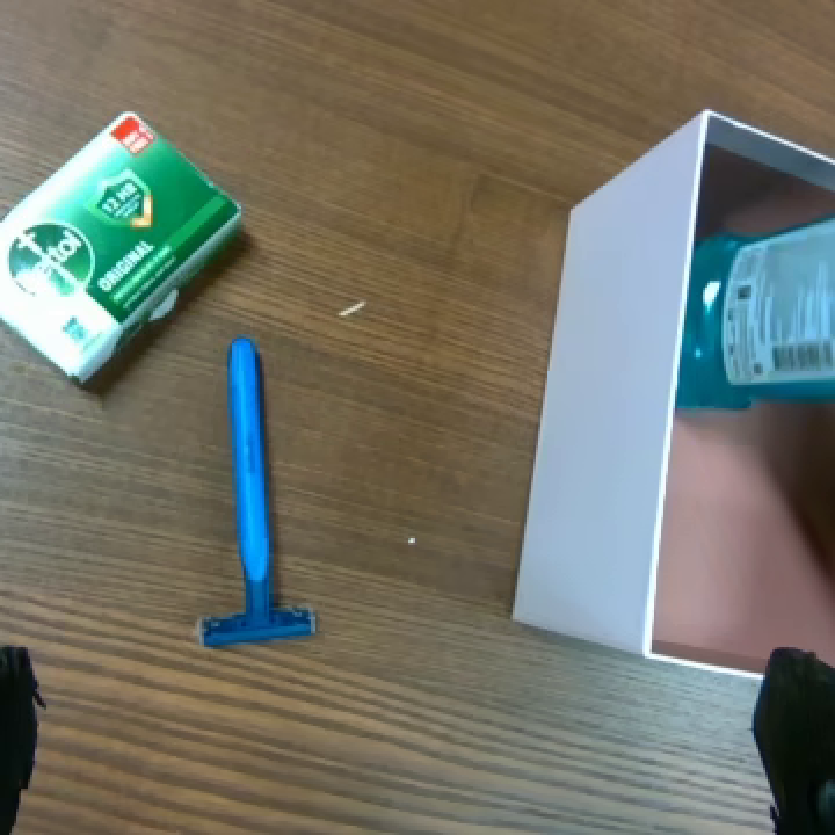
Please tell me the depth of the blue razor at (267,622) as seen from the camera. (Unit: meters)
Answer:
0.277 m
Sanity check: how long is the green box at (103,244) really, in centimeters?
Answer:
8.5 cm
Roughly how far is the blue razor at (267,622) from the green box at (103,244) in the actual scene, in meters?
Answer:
0.147 m
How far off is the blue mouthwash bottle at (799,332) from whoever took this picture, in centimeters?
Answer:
26.4 cm
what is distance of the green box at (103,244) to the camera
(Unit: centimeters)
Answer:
26.0 cm
